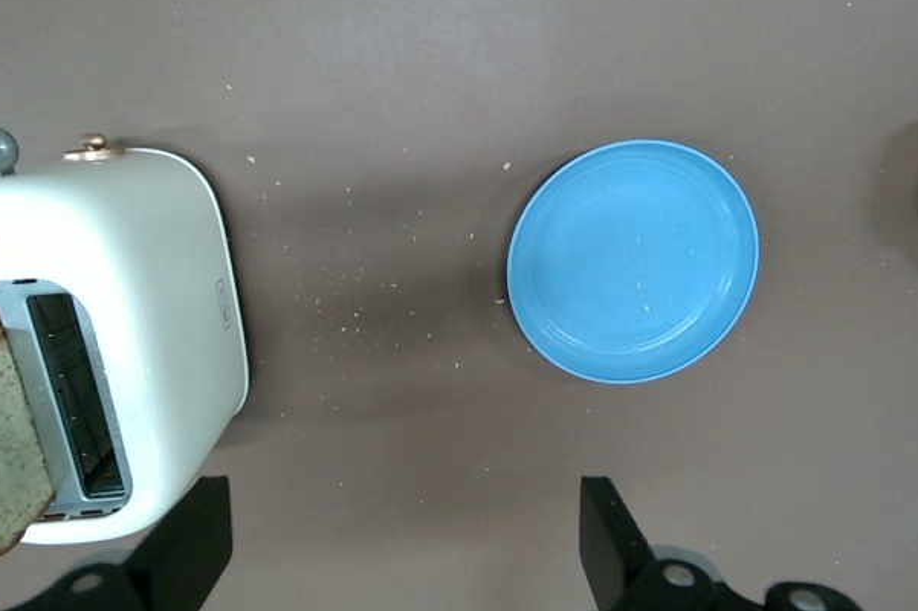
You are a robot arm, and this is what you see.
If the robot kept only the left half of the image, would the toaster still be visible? yes
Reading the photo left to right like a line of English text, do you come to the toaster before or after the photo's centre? before
